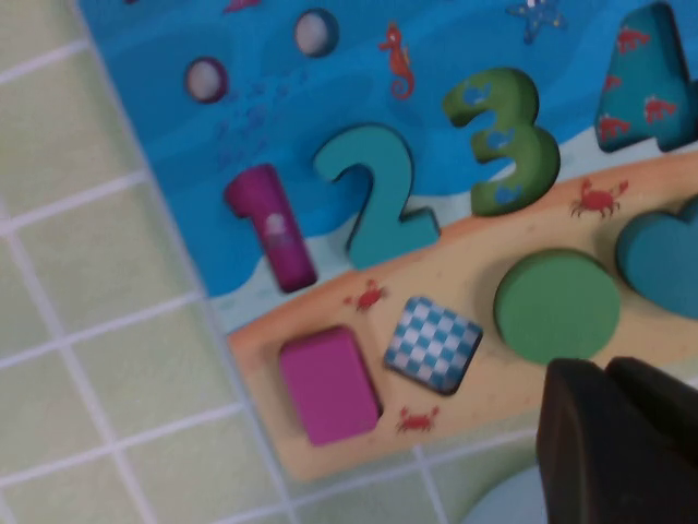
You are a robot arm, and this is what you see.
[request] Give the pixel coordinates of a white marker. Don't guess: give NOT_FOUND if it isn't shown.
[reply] NOT_FOUND
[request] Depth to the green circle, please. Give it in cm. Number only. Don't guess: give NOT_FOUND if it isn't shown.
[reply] 19.2
